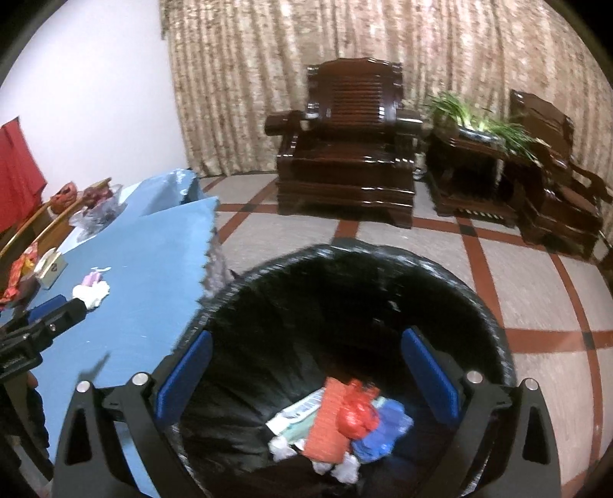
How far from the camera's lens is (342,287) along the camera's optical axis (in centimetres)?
29.6

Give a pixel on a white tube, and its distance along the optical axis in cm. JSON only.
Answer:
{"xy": [294, 411], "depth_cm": 32.5}

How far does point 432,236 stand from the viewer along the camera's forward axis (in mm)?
1140

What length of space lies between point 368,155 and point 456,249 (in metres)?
0.686

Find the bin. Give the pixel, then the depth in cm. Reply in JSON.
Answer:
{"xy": [490, 320], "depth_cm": 18.3}

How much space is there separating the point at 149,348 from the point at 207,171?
255.9 cm

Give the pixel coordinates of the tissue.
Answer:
(92, 293)

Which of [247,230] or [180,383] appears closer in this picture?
[180,383]

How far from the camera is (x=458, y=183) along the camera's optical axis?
1275 mm

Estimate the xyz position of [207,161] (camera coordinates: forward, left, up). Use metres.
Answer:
(2.260, 1.088, 1.103)

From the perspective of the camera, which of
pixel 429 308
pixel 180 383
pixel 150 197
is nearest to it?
pixel 180 383

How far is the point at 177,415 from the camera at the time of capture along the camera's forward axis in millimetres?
64

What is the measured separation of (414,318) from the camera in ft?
0.878

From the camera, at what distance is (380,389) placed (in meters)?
0.324

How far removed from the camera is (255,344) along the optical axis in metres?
0.286

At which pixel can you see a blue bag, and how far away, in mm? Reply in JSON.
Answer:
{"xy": [383, 429], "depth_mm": 251}

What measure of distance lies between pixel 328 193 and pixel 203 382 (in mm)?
1178

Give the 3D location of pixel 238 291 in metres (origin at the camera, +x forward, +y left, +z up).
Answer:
(0.263, 0.078, -0.035)

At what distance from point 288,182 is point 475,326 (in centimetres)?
125.0

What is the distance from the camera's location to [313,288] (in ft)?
0.991

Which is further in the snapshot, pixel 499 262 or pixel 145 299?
pixel 499 262

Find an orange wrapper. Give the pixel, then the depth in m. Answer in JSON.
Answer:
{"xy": [325, 425], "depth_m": 0.274}

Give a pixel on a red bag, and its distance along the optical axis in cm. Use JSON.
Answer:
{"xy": [356, 415], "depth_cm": 27.5}
